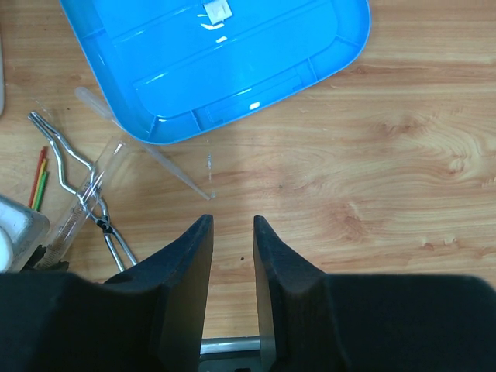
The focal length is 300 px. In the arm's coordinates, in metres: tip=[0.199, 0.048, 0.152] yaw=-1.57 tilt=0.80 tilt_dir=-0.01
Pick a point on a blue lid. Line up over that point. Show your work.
Blue lid: at (180, 71)
Where the gripper would land: (235, 194)
Gap right in the image ≈ -0.050 m
Gap up in the image ≈ 0.111 m
Image right, in the arm's axes = (cos(yaw), sin(yaw)) = (cos(-1.57), sin(-1.57)) = (0.001, -1.000)
Image up, in the arm's axes = (-sin(yaw), cos(yaw)) = (1.000, 0.001)
Move = gap right × image right + gap up × image up = -0.050 × (0.001, -1.000) + 0.111 × (1.000, 0.001) = (0.111, 0.050) m
Goal = tip + move = (0.199, 0.048) + (0.111, 0.050) = (0.310, 0.098) m
Distance to move = √(0.111² + 0.050²) = 0.122 m
Lined up before the move (within 0.02 m)? 0.122 ≥ 0.02, so no
